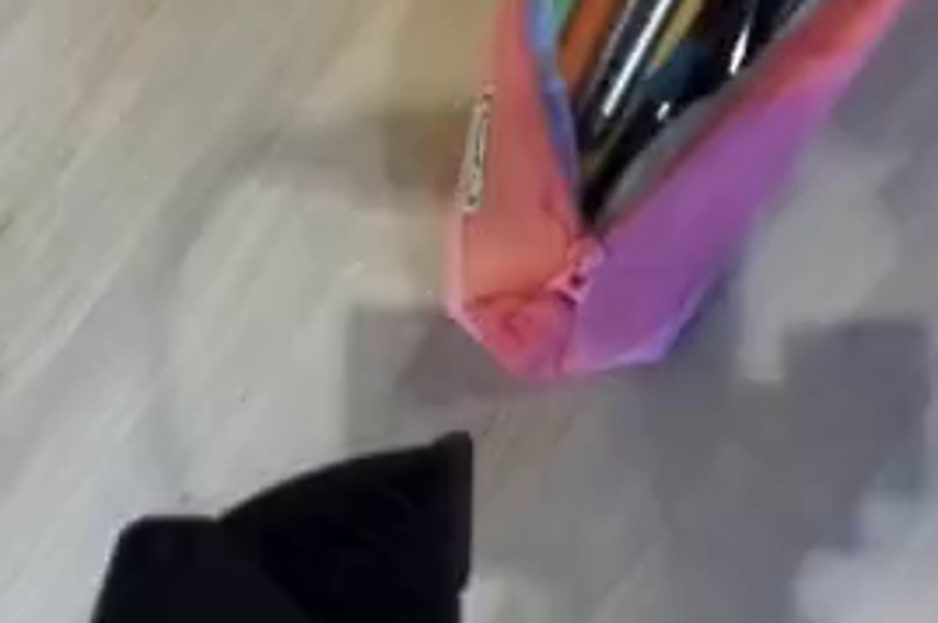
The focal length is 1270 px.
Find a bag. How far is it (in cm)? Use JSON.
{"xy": [677, 152], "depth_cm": 34.0}
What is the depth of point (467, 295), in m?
0.403
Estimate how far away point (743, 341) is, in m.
0.426
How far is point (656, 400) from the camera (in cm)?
42.7
